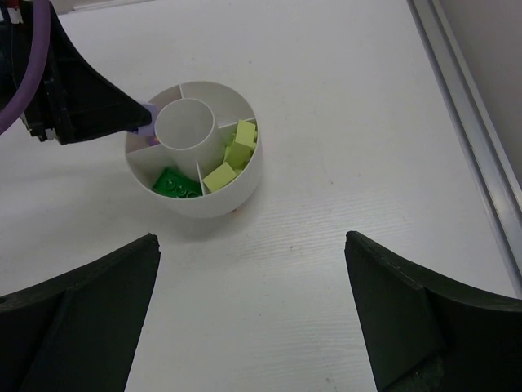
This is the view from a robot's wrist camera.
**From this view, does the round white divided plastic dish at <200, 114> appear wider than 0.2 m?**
Nope

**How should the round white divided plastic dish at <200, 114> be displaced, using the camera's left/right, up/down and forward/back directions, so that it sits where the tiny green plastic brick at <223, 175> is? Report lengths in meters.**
right 0.027 / down 0.066 / back 0.014

